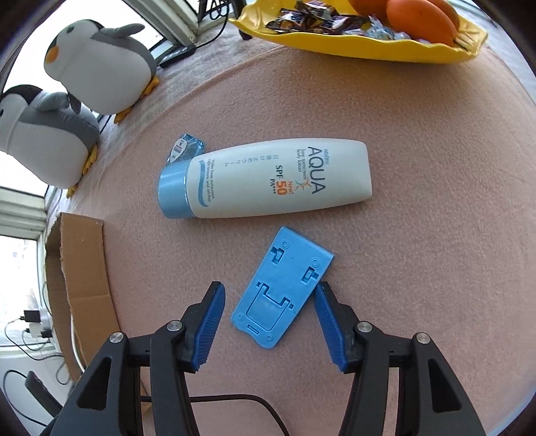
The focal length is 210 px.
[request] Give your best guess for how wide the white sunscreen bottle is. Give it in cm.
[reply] 4.5
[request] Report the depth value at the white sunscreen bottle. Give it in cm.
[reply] 11.3
